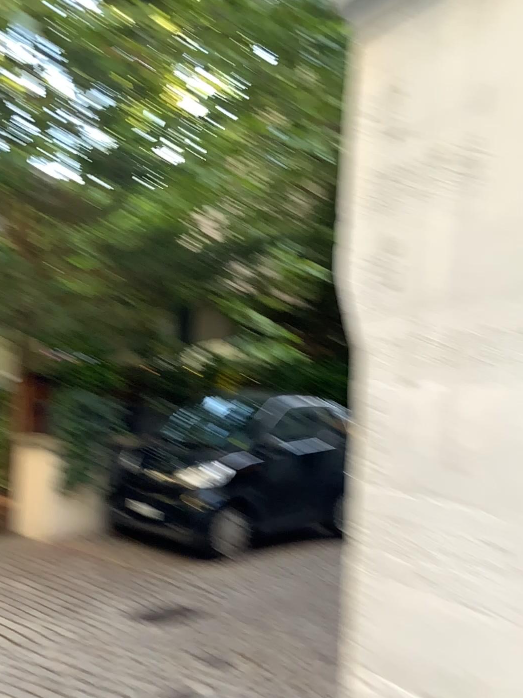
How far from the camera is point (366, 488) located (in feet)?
8.73

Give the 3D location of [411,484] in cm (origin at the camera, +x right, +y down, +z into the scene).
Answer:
(47, 42, 249)

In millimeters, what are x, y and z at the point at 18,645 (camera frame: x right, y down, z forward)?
(-1354, 1650, 4402)

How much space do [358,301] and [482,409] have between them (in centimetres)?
66

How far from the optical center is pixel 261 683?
3937mm

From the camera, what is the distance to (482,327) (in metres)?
2.29

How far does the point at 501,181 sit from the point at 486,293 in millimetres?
318

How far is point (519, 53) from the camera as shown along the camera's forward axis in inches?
88.8

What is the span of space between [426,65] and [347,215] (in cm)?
56

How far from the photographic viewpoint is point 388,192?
2702 millimetres

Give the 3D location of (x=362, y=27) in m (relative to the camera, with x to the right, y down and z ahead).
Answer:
(0.36, -1.13, 2.87)

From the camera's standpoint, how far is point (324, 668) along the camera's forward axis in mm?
4222

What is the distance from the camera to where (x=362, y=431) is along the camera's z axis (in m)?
2.69

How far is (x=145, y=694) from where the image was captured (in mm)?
3732

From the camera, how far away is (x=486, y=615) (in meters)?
2.19

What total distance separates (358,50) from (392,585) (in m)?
1.85
